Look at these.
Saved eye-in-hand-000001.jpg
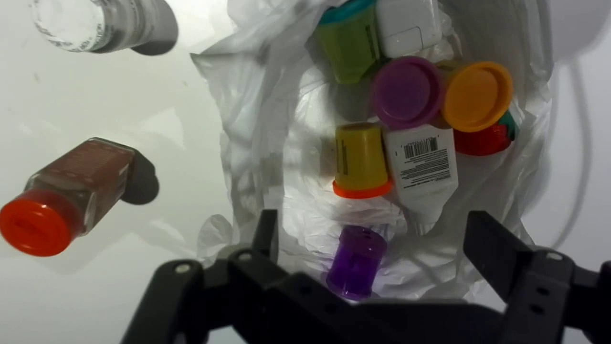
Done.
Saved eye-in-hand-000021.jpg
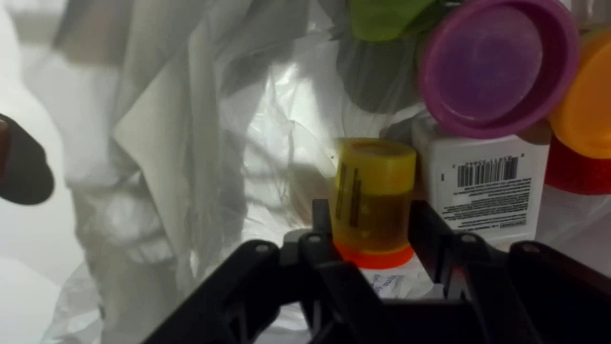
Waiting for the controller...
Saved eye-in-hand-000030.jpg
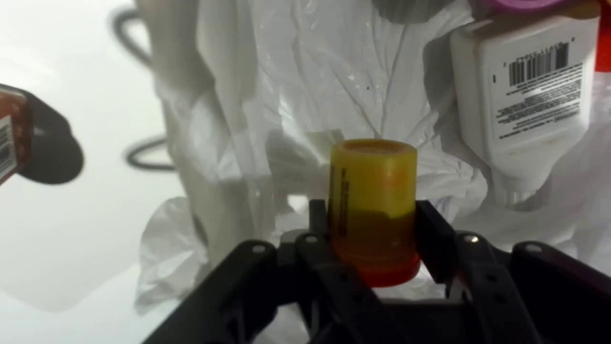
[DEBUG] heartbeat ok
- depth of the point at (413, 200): 14.6 centimeters
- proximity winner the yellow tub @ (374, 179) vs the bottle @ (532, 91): the yellow tub
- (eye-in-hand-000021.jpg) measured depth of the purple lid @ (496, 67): 12.4 centimeters
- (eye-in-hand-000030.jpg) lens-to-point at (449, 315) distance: 9.2 centimeters
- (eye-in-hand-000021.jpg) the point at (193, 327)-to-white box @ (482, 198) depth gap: 8.6 centimeters
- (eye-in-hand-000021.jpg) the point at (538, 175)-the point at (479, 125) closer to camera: the point at (479, 125)
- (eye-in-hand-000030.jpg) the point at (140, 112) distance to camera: 19.1 centimeters
